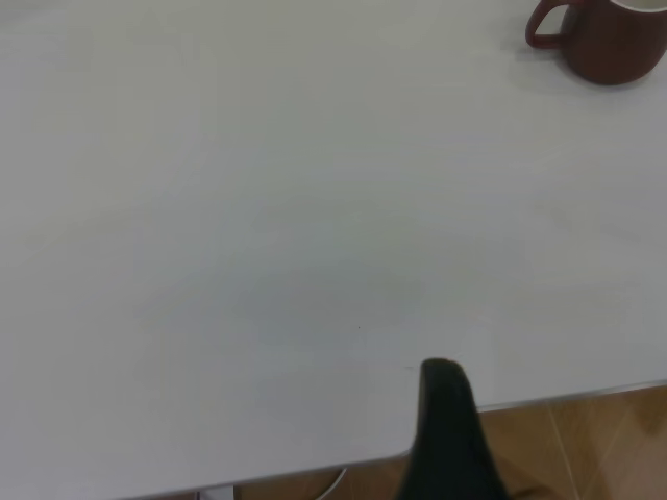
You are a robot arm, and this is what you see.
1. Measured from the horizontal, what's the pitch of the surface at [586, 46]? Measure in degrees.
87
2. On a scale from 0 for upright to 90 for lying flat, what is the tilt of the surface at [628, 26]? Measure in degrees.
6
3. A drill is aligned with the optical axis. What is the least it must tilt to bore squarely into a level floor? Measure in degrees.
25
